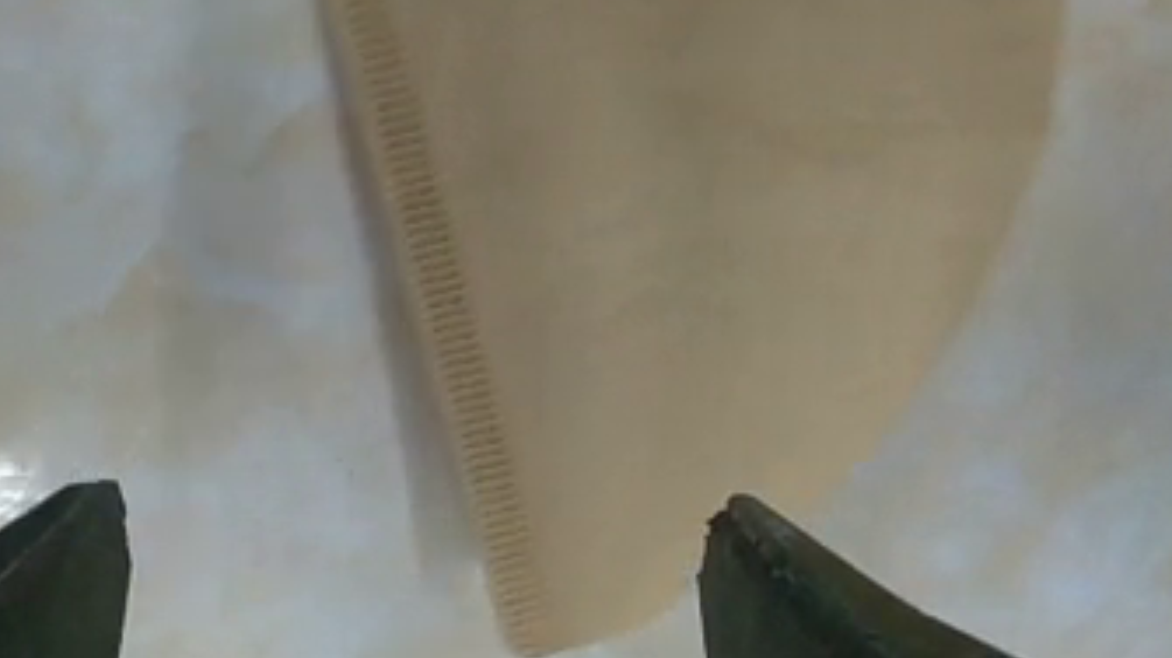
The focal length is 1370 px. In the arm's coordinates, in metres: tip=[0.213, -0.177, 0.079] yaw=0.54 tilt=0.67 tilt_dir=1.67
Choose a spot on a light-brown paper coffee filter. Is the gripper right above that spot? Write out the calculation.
Light-brown paper coffee filter: pixel (701, 138)
Spot straight below the gripper: (263, 360)
Gap right in the picture ≈ 0.073 m
Gap up in the picture ≈ 0.032 m
Picture right, in the arm's axes = (cos(yaw), sin(yaw)) = (cos(0.54), sin(0.54)) = (0.858, 0.514)
Picture up, in the arm's axes = (-sin(yaw), cos(yaw)) = (-0.514, 0.858)
Move = gap right × picture right + gap up × picture up = 0.073 × (0.858, 0.514) + 0.032 × (-0.514, 0.858) = (0.046, 0.065) m
Target = tip + move = (0.213, -0.177) + (0.046, 0.065) = (0.259, -0.112) m
Length of the move = √(0.046² + 0.065²) = 0.080 m
Lined up (within 0.02 m)? 0.080 ≥ 0.02, so no
